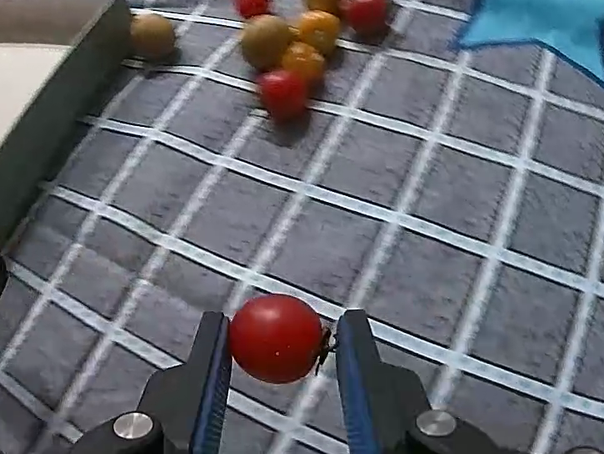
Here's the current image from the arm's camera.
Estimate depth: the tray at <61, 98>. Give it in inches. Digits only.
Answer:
9.5
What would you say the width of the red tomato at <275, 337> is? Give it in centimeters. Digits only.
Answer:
2.2
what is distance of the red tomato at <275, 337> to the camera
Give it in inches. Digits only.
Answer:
4.4
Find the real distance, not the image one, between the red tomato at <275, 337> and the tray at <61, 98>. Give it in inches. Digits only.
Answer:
7.4
